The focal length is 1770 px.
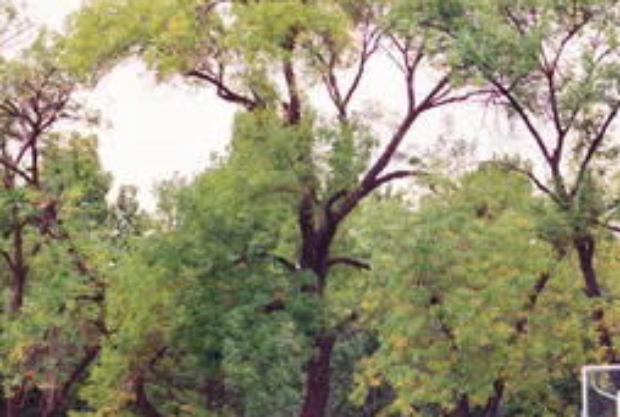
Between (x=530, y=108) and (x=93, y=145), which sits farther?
(x=93, y=145)

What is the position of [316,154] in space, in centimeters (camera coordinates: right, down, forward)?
(16, -132, 4367)

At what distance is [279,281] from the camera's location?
1722 inches

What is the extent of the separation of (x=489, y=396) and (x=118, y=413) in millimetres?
10382

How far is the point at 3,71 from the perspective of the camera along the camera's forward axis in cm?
4620

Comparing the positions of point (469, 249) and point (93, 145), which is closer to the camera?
point (469, 249)

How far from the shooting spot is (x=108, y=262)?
44750mm

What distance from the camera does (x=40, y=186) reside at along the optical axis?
47.5m

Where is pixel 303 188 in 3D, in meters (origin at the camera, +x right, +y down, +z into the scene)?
(-0.14, -0.48, 43.45)

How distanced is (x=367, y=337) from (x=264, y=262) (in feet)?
63.1

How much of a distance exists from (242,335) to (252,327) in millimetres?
422

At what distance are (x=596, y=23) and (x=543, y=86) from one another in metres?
1.96

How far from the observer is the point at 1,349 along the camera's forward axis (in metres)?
46.9

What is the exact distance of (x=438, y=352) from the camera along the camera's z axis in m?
41.1

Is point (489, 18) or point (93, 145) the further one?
point (93, 145)

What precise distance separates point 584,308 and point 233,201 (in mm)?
8740

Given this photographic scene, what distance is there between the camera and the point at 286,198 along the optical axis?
43.4 meters

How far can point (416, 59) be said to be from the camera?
43.2m

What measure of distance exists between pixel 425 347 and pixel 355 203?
516 centimetres

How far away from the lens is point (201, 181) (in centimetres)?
4303

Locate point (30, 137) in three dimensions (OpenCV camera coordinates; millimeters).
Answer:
(-7311, -1852, 47499)
